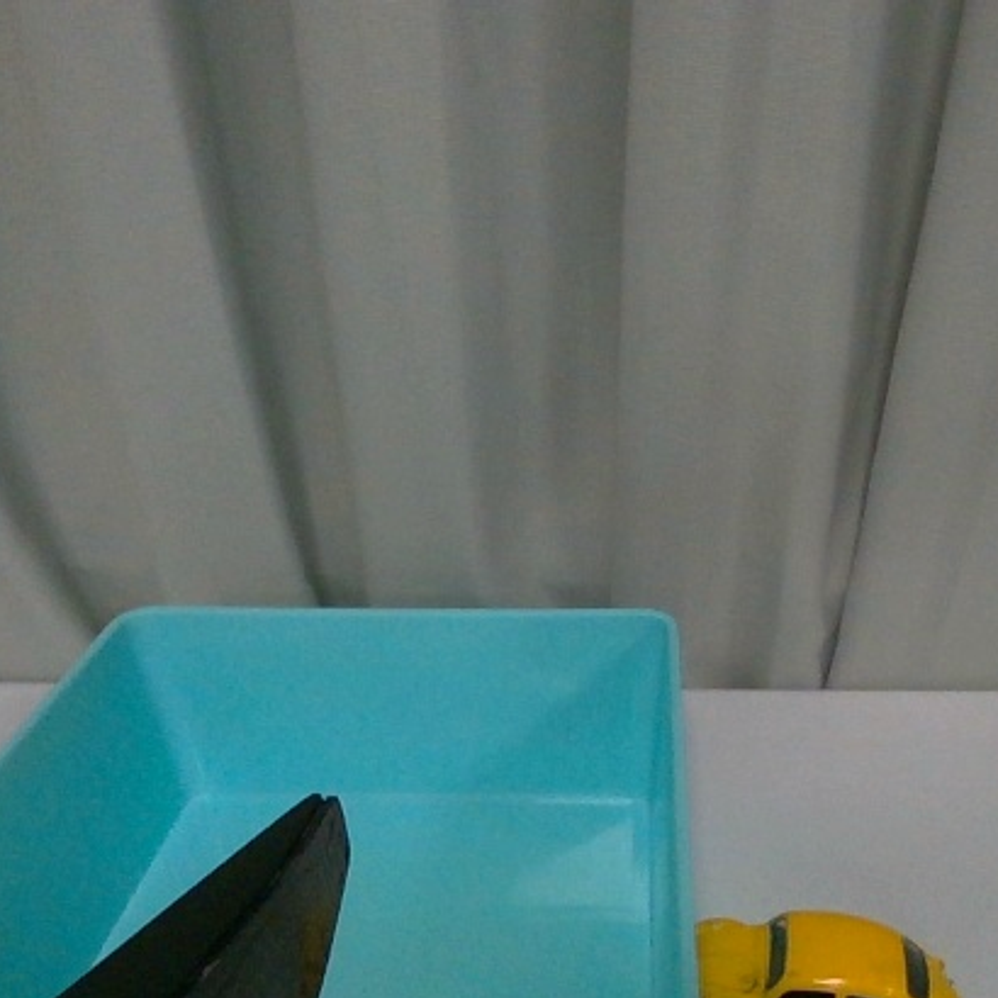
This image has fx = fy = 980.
**Question:** How far is it, along the gripper's heading, from the fingertips to the yellow toy car in centimeters? Return JSON.
**Answer:** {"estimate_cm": 14.7}

**Question:** Can you see if the yellow toy car is left of the fingertips? Return JSON.
**Answer:** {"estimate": false}

**Question:** Tell me whether the hand should shift up or down, as the wrist camera sees it, to point at the yellow toy car. Return JSON.
**Answer:** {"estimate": "down"}

